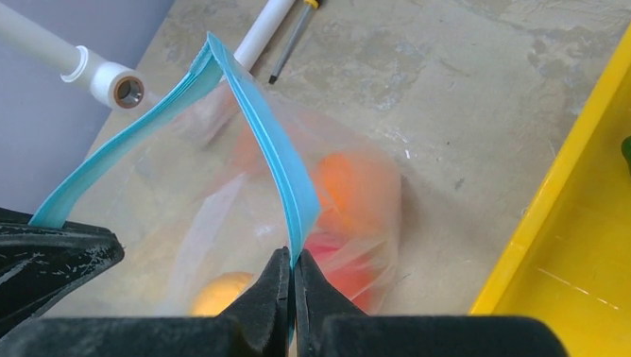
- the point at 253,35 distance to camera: 0.46 m
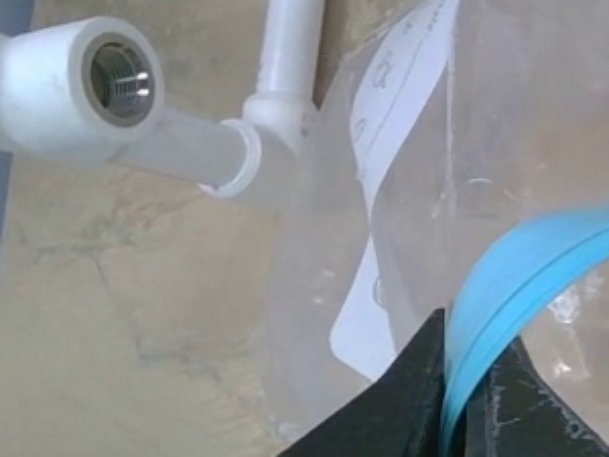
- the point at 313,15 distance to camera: 0.40 m
